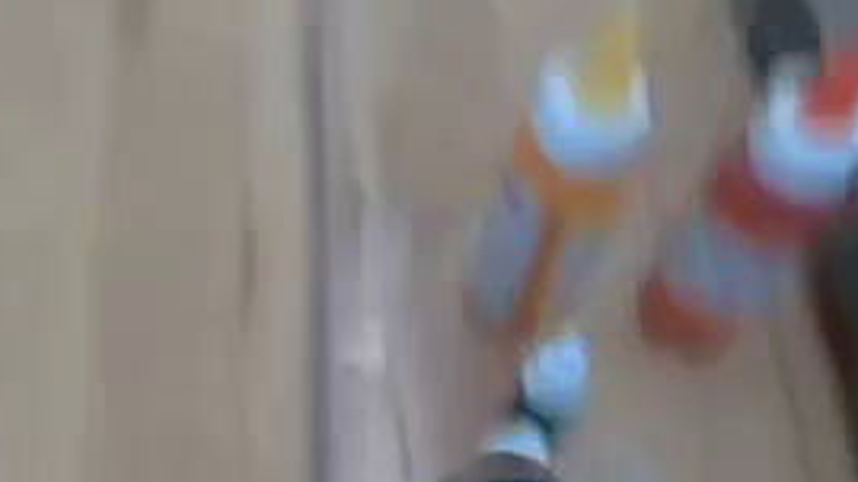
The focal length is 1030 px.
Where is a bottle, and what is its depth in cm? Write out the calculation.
Pixel: (578, 142)
Endpoints: (513, 150), (627, 189)
Apparent size = √((627 − 513)² + (189 − 150)²) = 120 px
True size ≈ 3.1 cm
Distance from the camera = focal length × true size ÷ apparent size = 1030 × 3.1 ÷ 120 = 26.6 cm
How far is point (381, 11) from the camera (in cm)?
37.3
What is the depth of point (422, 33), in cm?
37.1
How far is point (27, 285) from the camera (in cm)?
31.5
